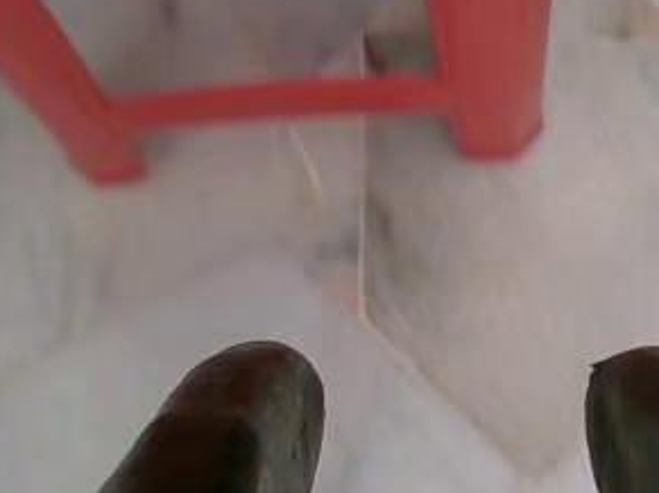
Tell me the distance from the camera to the spot at pixel (546, 222). Report lengths in centimeters. 63.8 centimetres
Tell me how far into the scene the spot at pixel (469, 168) sits, measured from the camera. Report lengths in centimeters. 64.8 centimetres
Camera-to-spot at pixel (216, 270) range? Report lengths in centimeters. 65.4 centimetres
